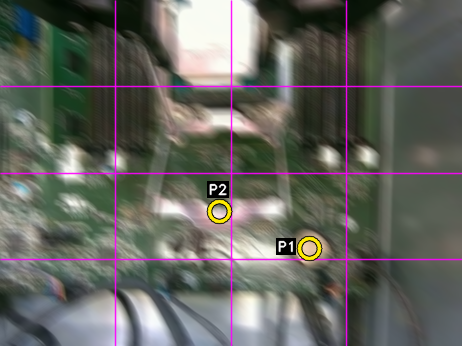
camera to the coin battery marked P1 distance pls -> about 16.6 centimeters
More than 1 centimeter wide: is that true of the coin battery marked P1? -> yes
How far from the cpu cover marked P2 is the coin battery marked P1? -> about 7.0 centimeters
